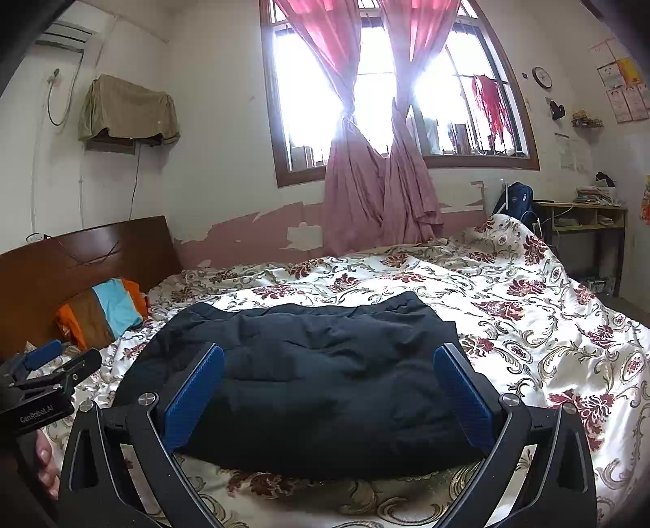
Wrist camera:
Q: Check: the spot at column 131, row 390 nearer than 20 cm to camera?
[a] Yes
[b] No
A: b
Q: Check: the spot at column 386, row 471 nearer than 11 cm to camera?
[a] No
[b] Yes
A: a
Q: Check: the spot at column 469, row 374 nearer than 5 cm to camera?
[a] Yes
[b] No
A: b
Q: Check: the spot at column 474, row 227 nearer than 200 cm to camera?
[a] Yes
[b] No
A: a
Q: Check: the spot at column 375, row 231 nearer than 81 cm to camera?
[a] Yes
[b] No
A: b
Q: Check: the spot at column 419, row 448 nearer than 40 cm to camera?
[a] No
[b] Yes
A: b
